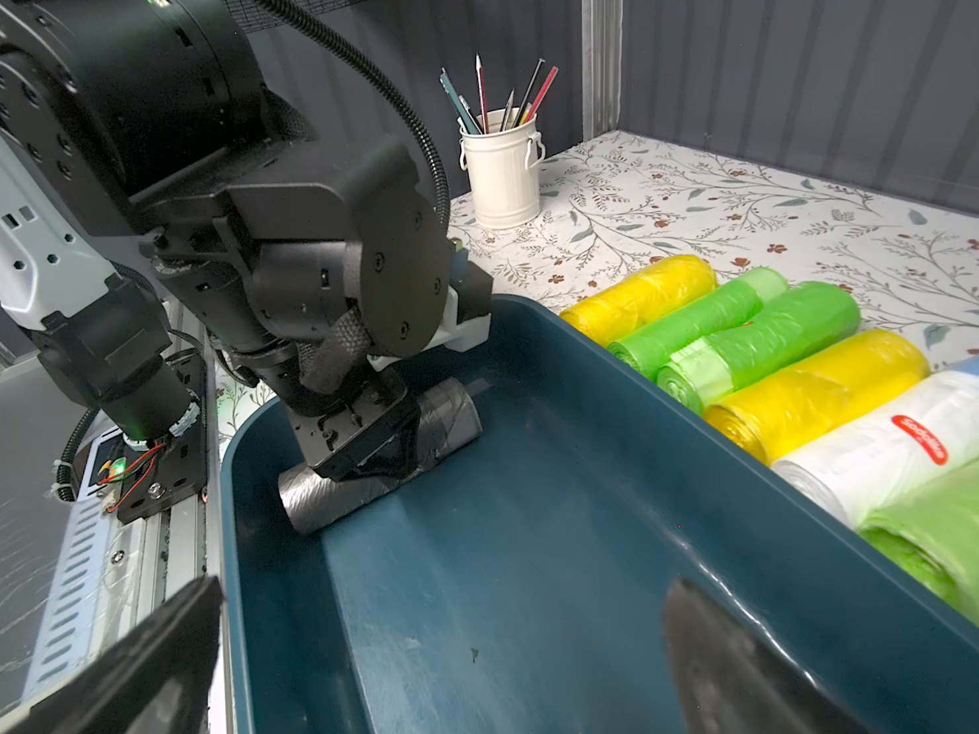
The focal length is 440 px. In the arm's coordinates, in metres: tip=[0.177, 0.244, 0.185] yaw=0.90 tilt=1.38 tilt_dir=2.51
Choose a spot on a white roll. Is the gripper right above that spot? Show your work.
White roll: at (900, 443)
Going straight down, the gripper lands: below the picture
Error right in the picture ≈ 0.219 m
Error up in the picture ≈ 0.116 m
Picture right, in the arm's axes = (cos(yaw), sin(yaw)) = (cos(0.90), sin(0.90)) = (0.622, 0.783)
Picture up, in the arm's axes = (-sin(yaw), cos(yaw)) = (-0.783, 0.622)
Move = error right × picture right + error up × picture up = 0.219 × (0.622, 0.783) + 0.116 × (-0.783, 0.622) = (0.045, 0.244) m
New position = tip + move = (0.177, 0.244) + (0.045, 0.244) = (0.222, 0.488) m
Distance to move = √(0.045² + 0.244²) = 0.248 m
Lined up (within 0.02 m)? 0.248 ≥ 0.02, so no
